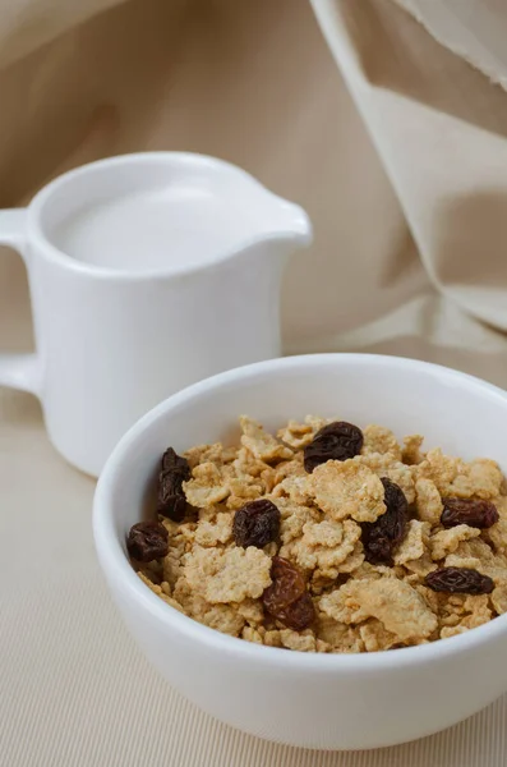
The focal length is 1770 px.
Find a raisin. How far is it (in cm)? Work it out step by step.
Pixel: (386, 527)
Edge pixels: (374, 564), (399, 487)
Size in the image = sqrt((399 - 374)^2 + (564 - 487)^2) = 81 px
True size: about 1.8 cm
Depth = focal length * true size / size in the image = 1770 * 1.8 / 81 = 39.3 cm
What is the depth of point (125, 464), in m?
0.41
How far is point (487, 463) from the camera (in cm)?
41.9
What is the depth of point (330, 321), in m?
0.57
